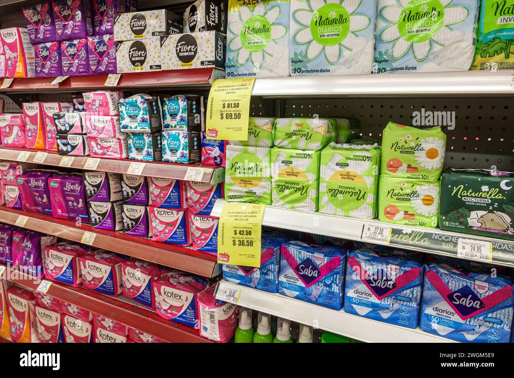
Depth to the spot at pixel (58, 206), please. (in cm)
127.7 centimeters

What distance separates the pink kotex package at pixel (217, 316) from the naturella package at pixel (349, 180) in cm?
48.3 centimeters

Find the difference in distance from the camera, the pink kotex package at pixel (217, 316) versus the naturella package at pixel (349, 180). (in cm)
18.1 centimeters

